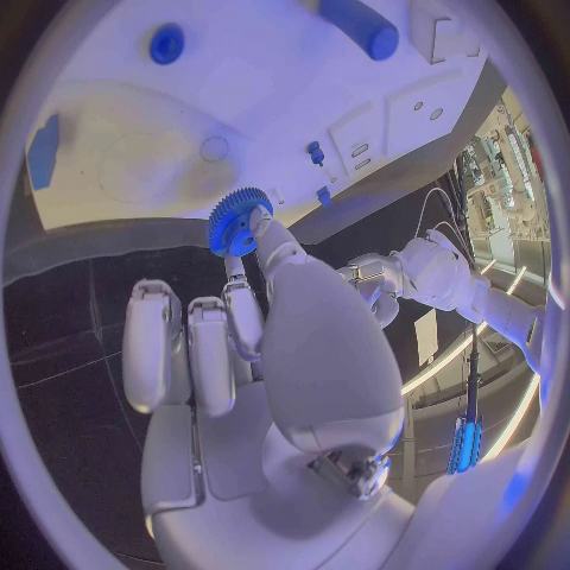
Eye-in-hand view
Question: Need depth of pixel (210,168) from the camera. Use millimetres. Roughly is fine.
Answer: Roughly 124 millimeters.

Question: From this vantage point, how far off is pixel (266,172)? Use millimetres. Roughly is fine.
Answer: It's roughly 165 millimeters from the lens.

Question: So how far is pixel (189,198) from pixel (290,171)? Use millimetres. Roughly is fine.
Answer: Approximately 121 millimeters.

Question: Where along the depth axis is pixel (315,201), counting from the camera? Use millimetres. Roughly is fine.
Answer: Close to 289 millimeters.

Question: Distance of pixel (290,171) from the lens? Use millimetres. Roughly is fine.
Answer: Roughly 180 millimeters from the viewpoint.

